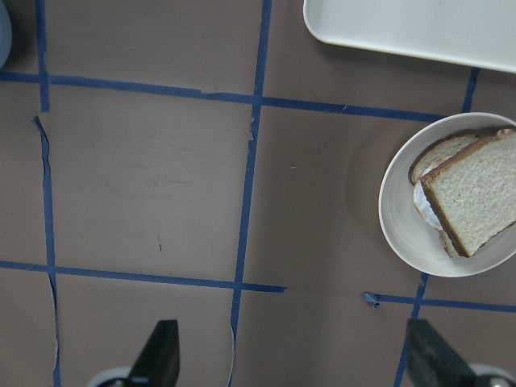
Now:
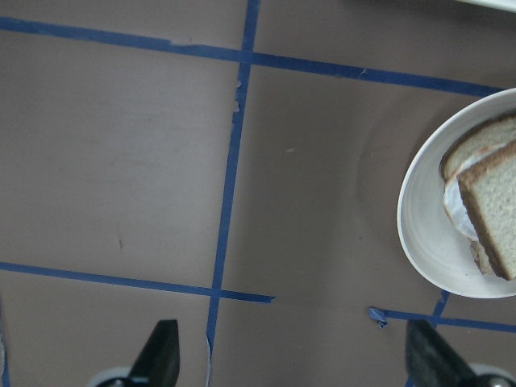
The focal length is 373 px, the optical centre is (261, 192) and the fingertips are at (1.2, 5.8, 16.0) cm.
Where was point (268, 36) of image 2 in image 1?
[273, 85]
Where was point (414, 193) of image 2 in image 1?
[390, 196]
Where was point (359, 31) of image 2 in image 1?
[339, 79]
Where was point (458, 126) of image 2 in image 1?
[419, 144]
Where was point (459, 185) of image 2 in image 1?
[422, 185]
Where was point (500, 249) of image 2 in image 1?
[458, 232]
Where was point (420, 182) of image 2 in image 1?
[395, 187]
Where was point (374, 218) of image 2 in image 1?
[361, 217]
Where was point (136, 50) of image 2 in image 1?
[175, 98]
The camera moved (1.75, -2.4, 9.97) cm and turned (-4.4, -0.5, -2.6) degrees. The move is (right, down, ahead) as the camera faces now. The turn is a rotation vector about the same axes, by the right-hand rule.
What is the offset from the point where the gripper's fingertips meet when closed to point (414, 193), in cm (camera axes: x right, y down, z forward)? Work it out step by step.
Same point in image 1: (390, 196)
Lens distortion: small
Corrected for the turn = (390, 196) rotated by (4.4, 0.5, 2.6) degrees = (394, 173)
Parallax in x = 394 - 414 = -20 px
Pixels from centre = 394 - 261 = 133 px
Depth = (focal length · move right - pixels from centre · move ahead) / parallax = (373 · 1.75 - 133 · 9.97) / (-20) = (652.75 - 1326.01) / (-20) = -673.26 / (-20) = 33.7 cm
Right of the camera = (x - centre x) · depth / focal length = (414 - 261) · 33.7 / 373 = 13.8 cm
Down from the camera = (y - centre y) · depth / focal length = (193 - 192) · 33.7 / 373 = 0.1 cm
Offset = (right, down, depth) - fingertips = (13.8, 0.1, 33.7) - (1.2, 5.8, 16.0) = (12.6, -5.7, 17.7) cm
Would closing now pinch that exact spot? no
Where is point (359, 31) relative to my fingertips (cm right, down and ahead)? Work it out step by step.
Same point in image 1: (339, 79)
Lens distortion: small, but the shift is too small to rely on once the turn is undone
Depth by eye ≈ 30.5 cm
Right of the camera = (x - centre x) · depth / focal length = (359 - 261) · 30.5 / 373 = 8.0 cm
Down from the camera = (y - centre y) · depth / focal length = (31 - 192) · 30.5 / 373 = -13.2 cm
Offset = (right, down, depth) - fingertips = (8.0, -13.2, 30.5) - (1.2, 5.8, 16.0) = (6.8, -19.0, 14.5) cm
Would closing now pinch that exact spot? no
